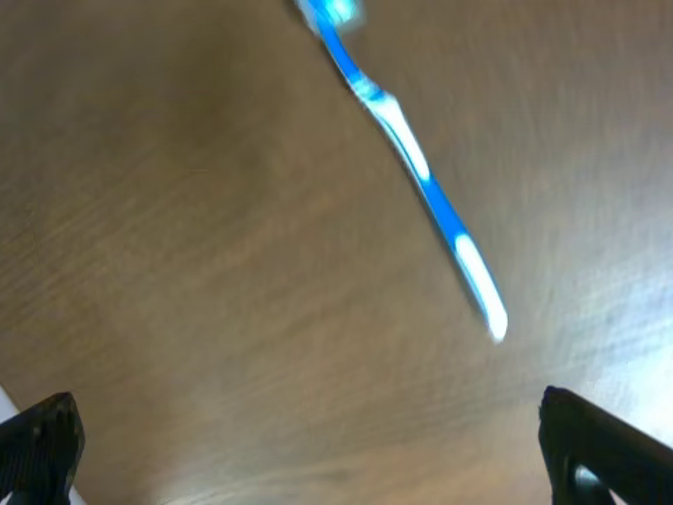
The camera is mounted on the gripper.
Give the 3D distance separating pixel (672, 382) and pixel (212, 72). Measure in centimeters. No need to be exact. Digits only. -> 26
Depth estimate for pixel (672, 382), please. Measure in centimeters. No need to be exact. Digits only. -> 22
Quick check: how far is pixel (394, 272) from pixel (300, 226)? Measure in centimeters. No need to be exact. Digits only. -> 5
Please report the distance between the lens and pixel (181, 24). Measure in centimeters. No need to be exact. Digits only. -> 21
